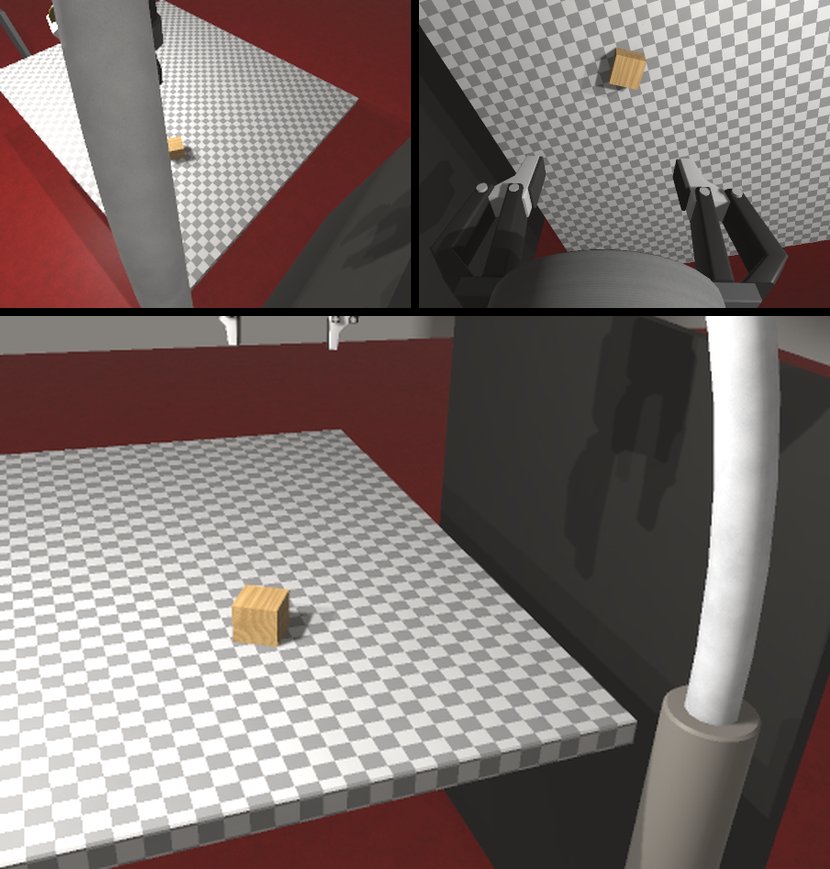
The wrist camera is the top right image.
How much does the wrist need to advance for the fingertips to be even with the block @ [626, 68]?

Around 10.7 inches forward.

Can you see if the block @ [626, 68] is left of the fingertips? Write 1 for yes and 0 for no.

0

